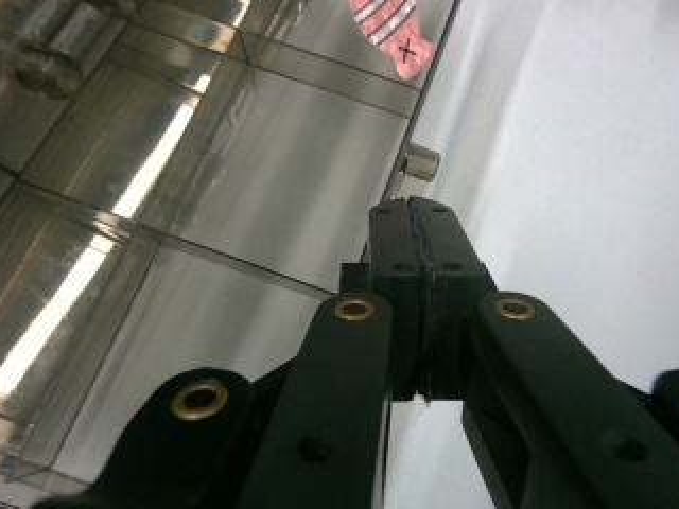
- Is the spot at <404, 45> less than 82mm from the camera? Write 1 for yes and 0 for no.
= 0
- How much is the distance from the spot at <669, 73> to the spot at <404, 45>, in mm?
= 121
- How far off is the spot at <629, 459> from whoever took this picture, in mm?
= 50
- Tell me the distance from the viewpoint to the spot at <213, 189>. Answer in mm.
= 193
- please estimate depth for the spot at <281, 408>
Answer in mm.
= 58
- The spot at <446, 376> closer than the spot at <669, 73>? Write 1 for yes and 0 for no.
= 1
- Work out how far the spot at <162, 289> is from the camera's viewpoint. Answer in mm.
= 182
